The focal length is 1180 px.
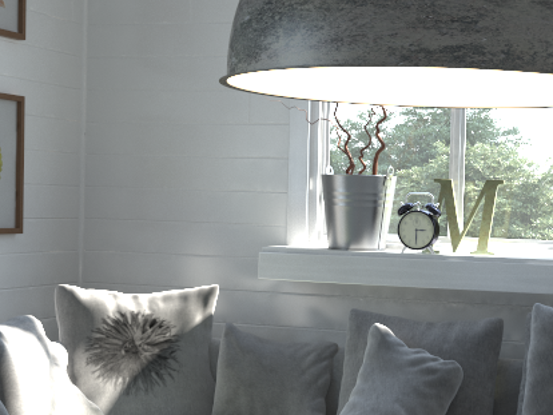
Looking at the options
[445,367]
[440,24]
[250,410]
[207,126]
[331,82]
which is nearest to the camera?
[440,24]

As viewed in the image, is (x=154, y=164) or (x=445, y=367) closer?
(x=445, y=367)

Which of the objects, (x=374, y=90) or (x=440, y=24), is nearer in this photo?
(x=440, y=24)

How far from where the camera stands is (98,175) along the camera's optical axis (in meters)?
5.60

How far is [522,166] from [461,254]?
1.55 feet

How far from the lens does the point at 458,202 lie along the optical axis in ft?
16.2

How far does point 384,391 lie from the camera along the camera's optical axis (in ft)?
13.9

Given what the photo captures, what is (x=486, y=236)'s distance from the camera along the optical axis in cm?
475

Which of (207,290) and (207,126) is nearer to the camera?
(207,290)

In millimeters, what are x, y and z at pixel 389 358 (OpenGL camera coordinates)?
(417, -559, -4351)

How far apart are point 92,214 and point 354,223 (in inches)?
55.0

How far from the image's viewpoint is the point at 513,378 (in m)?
4.39

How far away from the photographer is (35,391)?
163 inches

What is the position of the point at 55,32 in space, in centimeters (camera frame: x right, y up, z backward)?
(-96, 77, -542)

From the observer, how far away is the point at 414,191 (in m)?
5.05

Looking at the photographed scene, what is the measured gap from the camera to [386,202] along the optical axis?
4.86 meters

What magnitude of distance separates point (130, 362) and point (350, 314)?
886mm

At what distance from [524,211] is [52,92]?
2.14m

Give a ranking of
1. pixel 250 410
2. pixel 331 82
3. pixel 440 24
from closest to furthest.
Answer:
pixel 440 24 < pixel 331 82 < pixel 250 410

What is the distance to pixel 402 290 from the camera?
499cm

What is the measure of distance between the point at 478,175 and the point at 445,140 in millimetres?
209

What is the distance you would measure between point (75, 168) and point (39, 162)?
27 cm

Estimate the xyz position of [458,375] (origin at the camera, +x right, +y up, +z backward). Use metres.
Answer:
(0.67, -0.62, -4.28)
